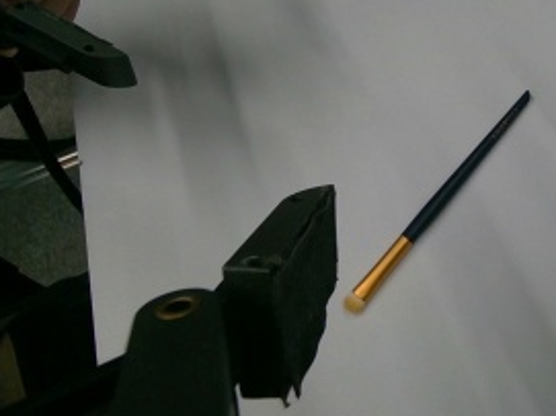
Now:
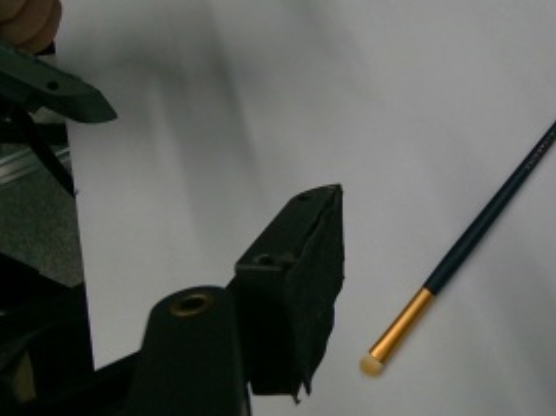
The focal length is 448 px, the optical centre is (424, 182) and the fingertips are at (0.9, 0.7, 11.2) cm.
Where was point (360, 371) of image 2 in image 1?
[343, 308]
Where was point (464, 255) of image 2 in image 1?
[436, 211]
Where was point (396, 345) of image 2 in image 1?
[377, 285]
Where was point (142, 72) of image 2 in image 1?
[146, 65]
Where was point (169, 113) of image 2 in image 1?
[171, 102]
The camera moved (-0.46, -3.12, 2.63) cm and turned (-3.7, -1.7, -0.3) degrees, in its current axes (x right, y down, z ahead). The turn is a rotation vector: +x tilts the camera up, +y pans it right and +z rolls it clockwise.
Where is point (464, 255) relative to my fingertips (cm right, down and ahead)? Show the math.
In image 1: (436, 211)
Lens distortion: small
With the camera's turn undone = (436, 211) rotated by (3.7, 1.7, 0.3) degrees = (449, 182)
Shift in y = 182 - 255 = -73 px
Pixels from centre = 182 - 182 = 0 px
Depth = (focal length * move down - pixels from centre * move ahead) / shift = (448 * (-3.12) - 0 * 2.63) / (-73) = (-1397.76 - 0) / (-73) = -1397.76 / (-73) = 19.1 cm
Right of the camera = (x - centre x) * depth / focal length = (464 - 424) * 19.1 / 448 = 1.7 cm
Down from the camera = (y - centre y) * depth / focal length = (255 - 182) * 19.1 / 448 = 3.1 cm
Offset = (right, down, depth) - fingertips = (1.7, 3.1, 19.1) - (0.9, 0.7, 11.2) = (0.8, 2.4, 7.9) cm
Between the fingers? no
